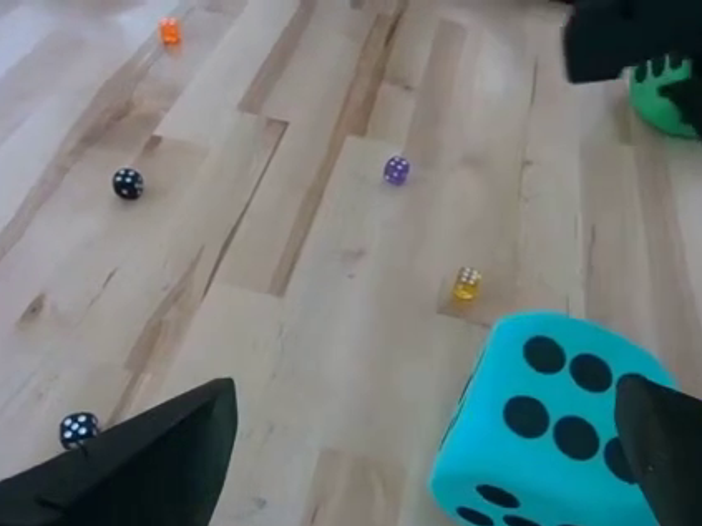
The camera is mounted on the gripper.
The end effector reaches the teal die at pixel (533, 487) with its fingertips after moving 4.2cm right, 6.8cm down and 5.7cm forward.
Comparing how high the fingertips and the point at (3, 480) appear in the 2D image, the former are higher.
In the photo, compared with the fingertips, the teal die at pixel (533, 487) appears lower.
